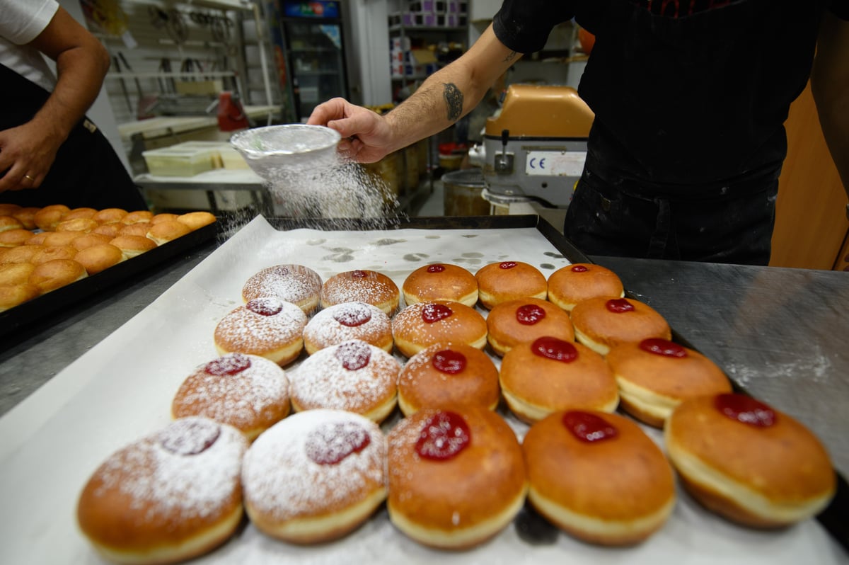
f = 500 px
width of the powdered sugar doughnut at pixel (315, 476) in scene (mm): 84
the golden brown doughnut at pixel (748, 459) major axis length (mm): 92
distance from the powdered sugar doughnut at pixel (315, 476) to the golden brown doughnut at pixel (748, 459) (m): 0.222
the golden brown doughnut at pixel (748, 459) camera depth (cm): 25.2
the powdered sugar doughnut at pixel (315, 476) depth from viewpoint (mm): 270
